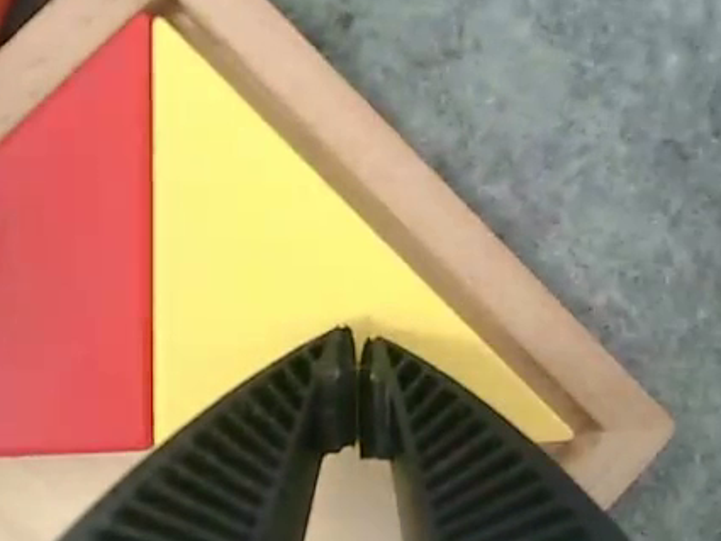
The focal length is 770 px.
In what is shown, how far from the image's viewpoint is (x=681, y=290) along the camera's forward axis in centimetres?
16.0

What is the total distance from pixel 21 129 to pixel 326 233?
0.06m

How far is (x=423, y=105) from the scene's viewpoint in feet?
0.51

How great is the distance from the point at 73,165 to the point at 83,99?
0.47 inches

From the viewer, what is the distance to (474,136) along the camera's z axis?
6.10 inches

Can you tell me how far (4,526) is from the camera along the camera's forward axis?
150 millimetres

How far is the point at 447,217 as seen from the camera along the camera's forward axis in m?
0.14

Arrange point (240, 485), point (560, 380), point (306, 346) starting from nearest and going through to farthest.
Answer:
1. point (240, 485)
2. point (306, 346)
3. point (560, 380)

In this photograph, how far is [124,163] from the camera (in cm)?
13.9

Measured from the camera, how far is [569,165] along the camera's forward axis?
0.515 feet

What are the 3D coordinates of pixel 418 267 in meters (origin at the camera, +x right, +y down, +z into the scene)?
(0.011, -0.001, 0.143)

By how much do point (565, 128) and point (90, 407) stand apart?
0.344 feet

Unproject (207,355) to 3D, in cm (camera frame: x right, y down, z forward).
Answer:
(-2.7, 1.5, 13.7)

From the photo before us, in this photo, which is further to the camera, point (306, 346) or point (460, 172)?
point (460, 172)

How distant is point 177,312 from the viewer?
13.6 cm

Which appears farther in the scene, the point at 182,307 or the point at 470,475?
the point at 182,307

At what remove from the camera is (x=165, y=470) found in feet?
0.32

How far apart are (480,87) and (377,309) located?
5.2 cm

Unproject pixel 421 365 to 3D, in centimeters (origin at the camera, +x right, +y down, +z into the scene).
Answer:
(1.0, 1.5, 12.1)

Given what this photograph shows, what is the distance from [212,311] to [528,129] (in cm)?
7.3

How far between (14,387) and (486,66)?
106 mm

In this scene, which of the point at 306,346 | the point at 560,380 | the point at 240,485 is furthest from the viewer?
the point at 560,380

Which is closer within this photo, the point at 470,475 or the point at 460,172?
the point at 470,475
